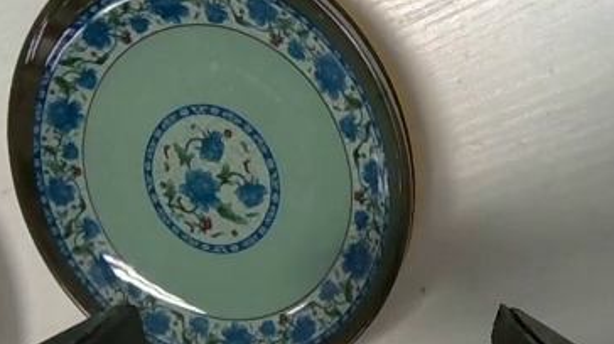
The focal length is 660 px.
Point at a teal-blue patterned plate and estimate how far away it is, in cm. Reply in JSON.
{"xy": [211, 155], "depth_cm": 22.9}
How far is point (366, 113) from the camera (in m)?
0.199
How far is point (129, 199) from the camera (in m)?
0.247
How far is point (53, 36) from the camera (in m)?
0.222
